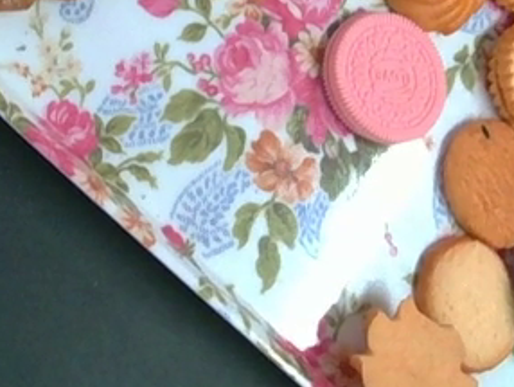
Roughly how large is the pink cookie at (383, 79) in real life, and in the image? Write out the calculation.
Real span ≈ 4.4 cm
Edges: (383, 13), (383, 143)
Span in pixels = 143 − 13 = 130 px
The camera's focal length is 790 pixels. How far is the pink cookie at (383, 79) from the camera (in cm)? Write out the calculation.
Depth = focal length × real span ÷ span in pixels = 790 × 4.4 ÷ 130 = 26.7 cm
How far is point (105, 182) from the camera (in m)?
0.222
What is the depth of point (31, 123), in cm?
21.1
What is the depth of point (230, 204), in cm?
23.8
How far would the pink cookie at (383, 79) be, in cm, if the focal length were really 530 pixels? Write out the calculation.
Depth = focal length × real span ÷ span in pixels = 530 × 4.4 ÷ 130 = 17.9 cm
